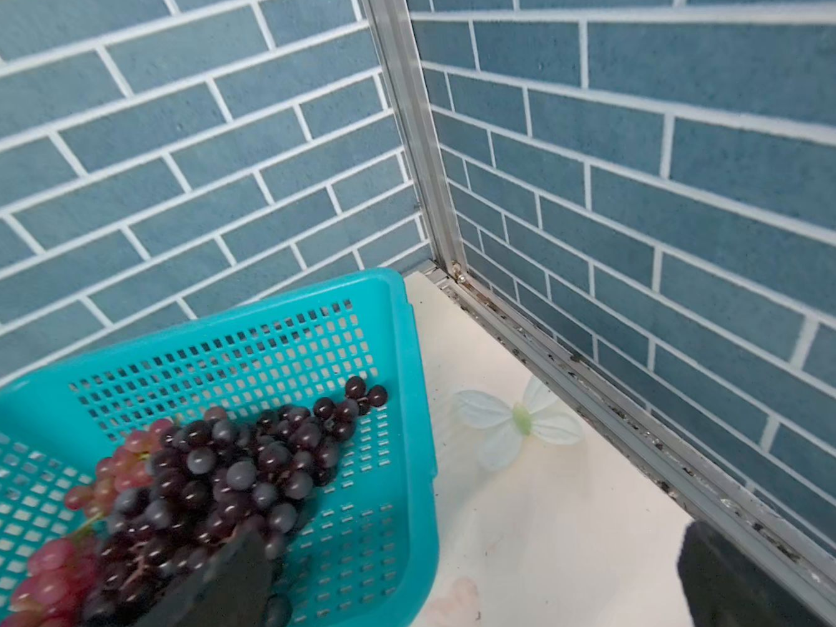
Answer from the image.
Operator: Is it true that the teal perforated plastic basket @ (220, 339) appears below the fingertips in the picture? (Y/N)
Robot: N.
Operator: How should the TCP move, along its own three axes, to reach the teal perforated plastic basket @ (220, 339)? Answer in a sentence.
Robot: The fingertips will meet the teal perforated plastic basket @ (220, 339) after a gripper-frame move of 20.6 centimetres to the left, 10.0 centimetres down and 24.1 centimetres forward.
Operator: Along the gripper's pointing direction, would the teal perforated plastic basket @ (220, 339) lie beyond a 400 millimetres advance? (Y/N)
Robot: N
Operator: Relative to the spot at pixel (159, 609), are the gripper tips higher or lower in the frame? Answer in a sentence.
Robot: The gripper tips are higher in the frame.
